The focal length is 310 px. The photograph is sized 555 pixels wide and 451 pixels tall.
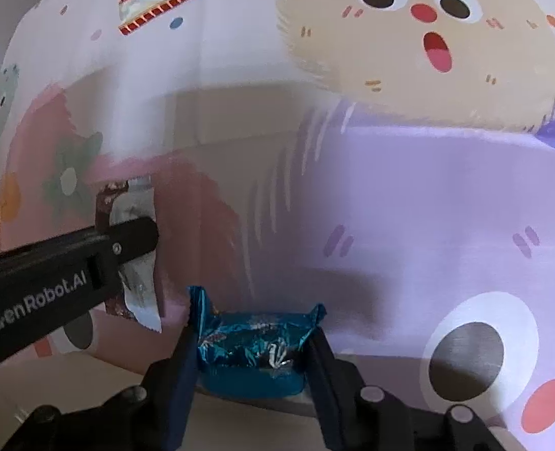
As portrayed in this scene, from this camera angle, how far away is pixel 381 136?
0.437ft

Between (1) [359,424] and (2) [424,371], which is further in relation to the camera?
(2) [424,371]

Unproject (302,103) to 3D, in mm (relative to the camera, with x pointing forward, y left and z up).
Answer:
(144, -13, 60)

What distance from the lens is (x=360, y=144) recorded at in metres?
0.136

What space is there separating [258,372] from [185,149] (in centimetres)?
11.9

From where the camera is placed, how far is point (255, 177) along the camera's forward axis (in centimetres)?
14.9

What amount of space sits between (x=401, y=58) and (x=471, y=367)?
0.495ft

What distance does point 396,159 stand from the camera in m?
0.131

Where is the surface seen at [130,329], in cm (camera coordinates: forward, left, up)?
(16.8, 9.0, -6.3)

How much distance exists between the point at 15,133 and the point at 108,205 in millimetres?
206

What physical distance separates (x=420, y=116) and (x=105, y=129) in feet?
0.618

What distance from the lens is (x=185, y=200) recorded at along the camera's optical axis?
159 millimetres

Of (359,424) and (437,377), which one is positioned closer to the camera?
(359,424)

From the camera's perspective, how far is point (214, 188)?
155 mm

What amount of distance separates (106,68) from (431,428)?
270 millimetres

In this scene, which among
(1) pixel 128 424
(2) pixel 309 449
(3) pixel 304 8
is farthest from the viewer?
(3) pixel 304 8

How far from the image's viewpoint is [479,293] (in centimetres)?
11.7

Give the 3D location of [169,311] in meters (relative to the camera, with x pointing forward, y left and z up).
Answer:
(0.160, 0.059, -0.047)

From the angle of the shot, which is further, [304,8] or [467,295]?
[304,8]

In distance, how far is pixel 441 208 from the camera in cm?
12.5

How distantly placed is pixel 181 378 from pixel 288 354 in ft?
0.151

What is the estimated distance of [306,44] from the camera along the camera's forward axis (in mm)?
145

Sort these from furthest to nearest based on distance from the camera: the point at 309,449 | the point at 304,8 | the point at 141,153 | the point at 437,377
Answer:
the point at 141,153
the point at 304,8
the point at 437,377
the point at 309,449
